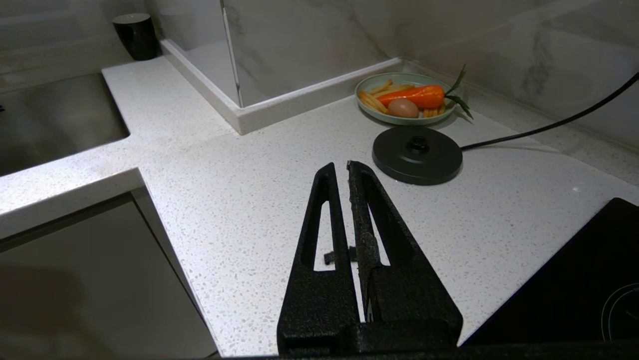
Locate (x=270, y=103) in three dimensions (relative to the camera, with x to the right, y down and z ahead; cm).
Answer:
(-9.4, -14.3, 59.9)

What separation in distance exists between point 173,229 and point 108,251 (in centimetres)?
27.3

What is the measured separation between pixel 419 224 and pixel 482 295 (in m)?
0.112

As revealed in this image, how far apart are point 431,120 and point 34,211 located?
64.7cm

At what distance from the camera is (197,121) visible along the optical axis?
2.068ft

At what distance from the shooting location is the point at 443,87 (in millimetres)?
665

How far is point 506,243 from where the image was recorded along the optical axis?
39.7 centimetres

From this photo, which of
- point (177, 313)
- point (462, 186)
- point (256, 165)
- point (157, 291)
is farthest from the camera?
point (177, 313)

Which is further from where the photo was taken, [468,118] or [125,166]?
[468,118]

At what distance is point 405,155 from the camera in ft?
1.679

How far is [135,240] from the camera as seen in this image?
0.622 m

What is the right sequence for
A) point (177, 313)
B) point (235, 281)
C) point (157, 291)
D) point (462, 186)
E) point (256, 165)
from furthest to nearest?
1. point (177, 313)
2. point (157, 291)
3. point (256, 165)
4. point (462, 186)
5. point (235, 281)

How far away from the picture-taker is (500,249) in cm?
39.1

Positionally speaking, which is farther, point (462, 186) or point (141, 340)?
point (141, 340)

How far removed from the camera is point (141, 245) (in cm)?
63.6

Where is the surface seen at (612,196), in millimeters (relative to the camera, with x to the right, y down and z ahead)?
(412, 21, 455)

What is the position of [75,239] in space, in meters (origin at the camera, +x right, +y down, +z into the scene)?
(-0.419, 0.098, 0.546)

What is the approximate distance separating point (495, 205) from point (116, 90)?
80.7 centimetres

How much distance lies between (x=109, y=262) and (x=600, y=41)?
34.99 inches

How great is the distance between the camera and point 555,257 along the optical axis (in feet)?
1.232

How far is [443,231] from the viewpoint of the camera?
0.414m

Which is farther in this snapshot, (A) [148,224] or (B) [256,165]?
(A) [148,224]

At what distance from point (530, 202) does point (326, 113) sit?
38.3cm
